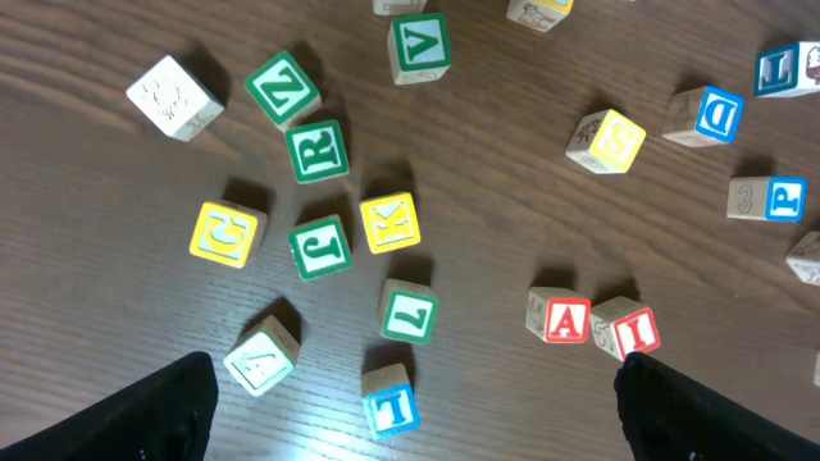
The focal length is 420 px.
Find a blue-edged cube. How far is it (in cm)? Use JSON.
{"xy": [391, 410], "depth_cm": 24.9}
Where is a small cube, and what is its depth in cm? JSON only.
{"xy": [260, 360], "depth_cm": 23.5}
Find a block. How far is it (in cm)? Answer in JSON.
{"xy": [169, 95], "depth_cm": 21.4}
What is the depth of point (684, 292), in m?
0.306
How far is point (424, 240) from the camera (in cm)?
27.2
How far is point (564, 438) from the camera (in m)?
0.304
